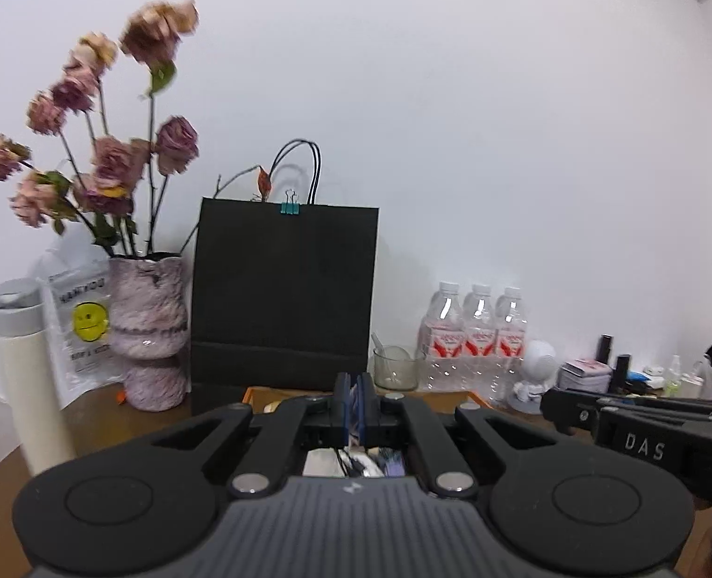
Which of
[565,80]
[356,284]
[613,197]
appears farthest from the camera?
[613,197]

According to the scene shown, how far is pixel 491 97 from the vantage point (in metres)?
0.551

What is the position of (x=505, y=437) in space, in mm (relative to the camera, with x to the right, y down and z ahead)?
(39, 38, 79)

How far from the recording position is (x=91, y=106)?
0.926 ft

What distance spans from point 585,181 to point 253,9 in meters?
0.745

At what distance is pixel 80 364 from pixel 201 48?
614 mm

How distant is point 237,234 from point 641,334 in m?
0.940

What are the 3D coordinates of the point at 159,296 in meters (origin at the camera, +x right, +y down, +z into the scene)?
(-0.279, 0.010, 0.441)

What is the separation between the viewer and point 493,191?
579 mm

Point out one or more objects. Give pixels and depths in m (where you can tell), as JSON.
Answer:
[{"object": "white flask", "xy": [24, 370]}, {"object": "orange-rimmed cardboard box", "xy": [449, 395], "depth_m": 0.493}, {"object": "black paper bag", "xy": [286, 295], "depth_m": 0.464}]

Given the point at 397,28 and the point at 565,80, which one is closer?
the point at 397,28

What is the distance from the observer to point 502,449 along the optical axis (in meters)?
0.067

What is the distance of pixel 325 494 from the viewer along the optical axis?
0.055 meters

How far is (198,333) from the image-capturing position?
0.450 meters

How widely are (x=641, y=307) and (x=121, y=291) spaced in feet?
3.535

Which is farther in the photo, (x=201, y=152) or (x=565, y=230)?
(x=565, y=230)

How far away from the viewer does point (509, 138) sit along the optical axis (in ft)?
1.858

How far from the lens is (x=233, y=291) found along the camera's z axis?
1.492 ft
